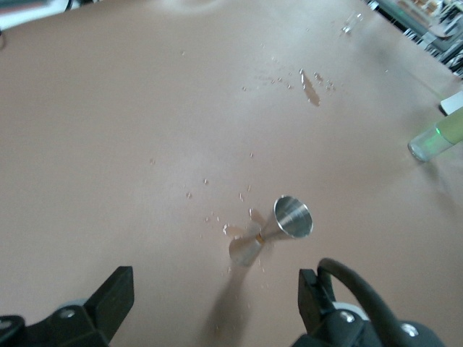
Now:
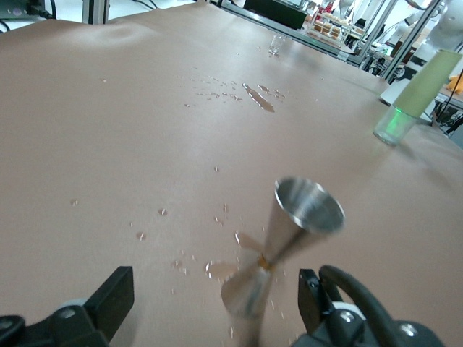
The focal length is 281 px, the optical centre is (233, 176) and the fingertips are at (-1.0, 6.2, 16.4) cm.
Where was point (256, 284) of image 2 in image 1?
[251, 248]
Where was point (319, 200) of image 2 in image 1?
[302, 213]
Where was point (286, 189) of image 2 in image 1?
[284, 200]
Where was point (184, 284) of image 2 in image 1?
[208, 233]
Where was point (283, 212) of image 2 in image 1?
[275, 218]
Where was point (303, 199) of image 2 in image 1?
[293, 209]
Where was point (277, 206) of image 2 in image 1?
[273, 213]
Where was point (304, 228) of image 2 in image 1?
[283, 230]
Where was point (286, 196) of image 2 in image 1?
[282, 205]
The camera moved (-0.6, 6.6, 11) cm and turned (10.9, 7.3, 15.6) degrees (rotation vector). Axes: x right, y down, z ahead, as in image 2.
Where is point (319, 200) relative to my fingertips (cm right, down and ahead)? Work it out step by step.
In image 1: (302, 213)
Lens distortion: small
With the camera's turn undone = (302, 213) rotated by (-10.9, -7.3, -15.6) degrees = (282, 251)
Parallax in y = 251 - 200 = 51 px
Pixels from centre = 251 - 176 = 75 px
Depth = (focal length * move down - pixels from centre * move ahead) / parallax = (281 * 6.6 - 75 * 11) / 51 = (1854.6 - 825) / 51 = 1029.6 / 51 = 20.2 cm
Right of the camera = (x - centre x) * depth / focal length = (319 - 233) * 20.2 / 281 = 6.2 cm
Down from the camera = (y - centre y) * depth / focal length = (200 - 176) * 20.2 / 281 = 1.7 cm
From the fingertips = (right, down, depth) - fingertips = (6.2, 1.7, 20.2) - (-1.0, 6.2, 16.4) = (7.2, -4.5, 3.8) cm
Between the fingers? no
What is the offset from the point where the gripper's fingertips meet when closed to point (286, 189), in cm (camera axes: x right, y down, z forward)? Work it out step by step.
In image 1: (284, 200)
Lens distortion: small
With the camera's turn undone = (284, 200) rotated by (-10.9, -7.3, -15.6) degrees = (261, 244)
Parallax in y = 244 - 189 = 55 px
Pixels from centre = 244 - 176 = 68 px
Depth = (focal length * move down - pixels from centre * move ahead) / parallax = (281 * 6.6 - 68 * 11) / 55 = (1854.6 - 748) / 55 = 1106.6 / 55 = 20.1 cm
Right of the camera = (x - centre x) * depth / focal length = (286 - 233) * 20.1 / 281 = 3.8 cm
Down from the camera = (y - centre y) * depth / focal length = (189 - 176) * 20.1 / 281 = 0.9 cm
From the fingertips = (right, down, depth) - fingertips = (3.8, 0.9, 20.1) - (-1.0, 6.2, 16.4) = (4.8, -5.3, 3.7) cm
Between the fingers? no
